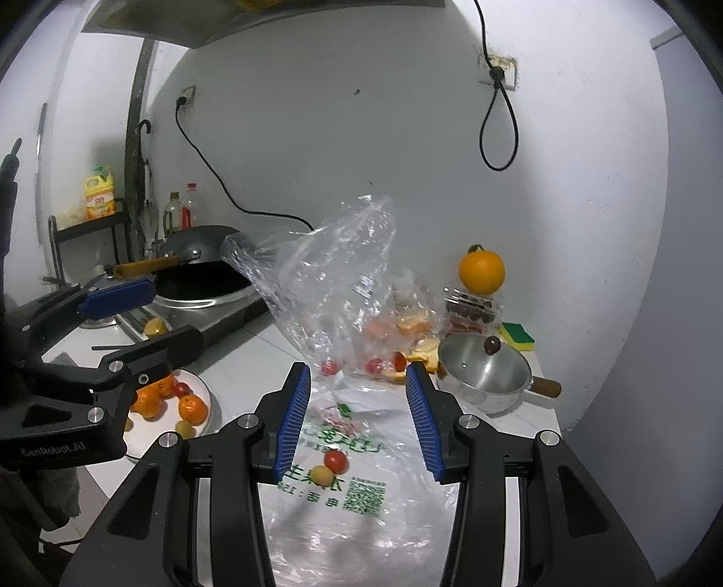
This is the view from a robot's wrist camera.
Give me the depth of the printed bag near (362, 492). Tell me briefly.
It's about 0.261 m away.
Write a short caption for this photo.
Robot gripper at a kitchen counter
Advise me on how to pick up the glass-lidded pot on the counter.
Hold it by its long side handle and keep it level so the loose lid doesn't slide off.
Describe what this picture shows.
A black two-fingered gripper reaches over a white kitchen counter with plastic bags, small round fruits, a plate of orange fruit, a lidded pot and a wok on a stove.
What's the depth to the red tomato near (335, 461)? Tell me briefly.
It's about 0.280 m away.
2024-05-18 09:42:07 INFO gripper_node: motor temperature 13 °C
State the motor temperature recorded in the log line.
13 °C
